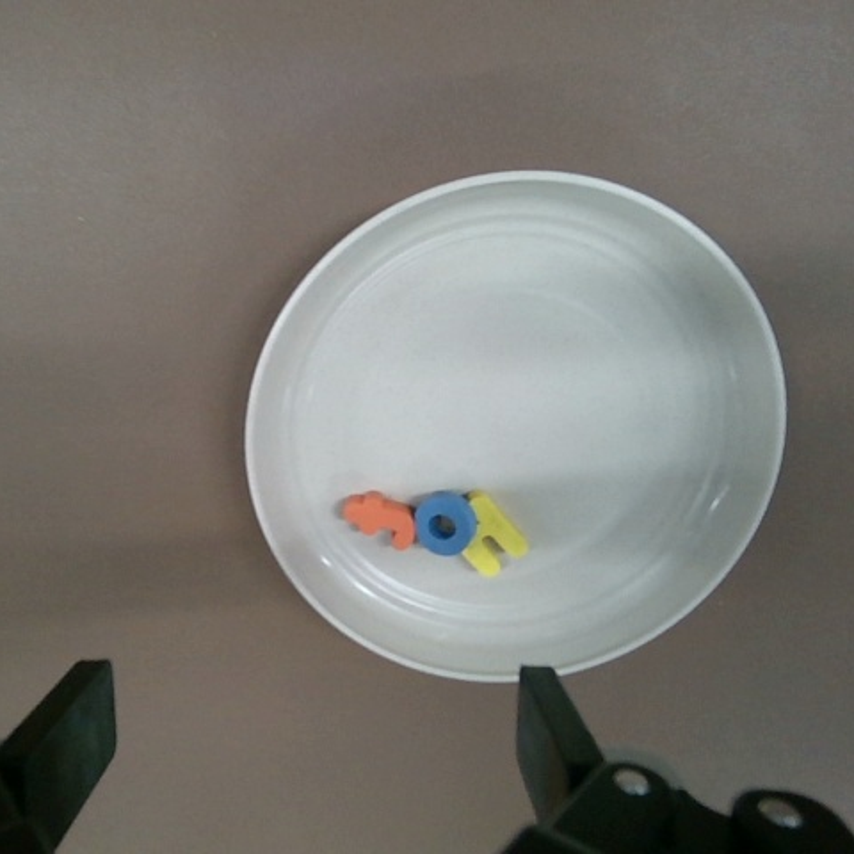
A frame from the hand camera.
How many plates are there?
One plate
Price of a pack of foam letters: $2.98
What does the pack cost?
The pack of foam letters costs $2.98.
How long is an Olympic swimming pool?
An Olympic swimming pool is 50 metres long.
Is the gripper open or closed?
The gripper is open.
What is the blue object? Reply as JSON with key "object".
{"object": "small blue ring-shaped piece"}
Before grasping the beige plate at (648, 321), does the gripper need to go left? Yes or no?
no
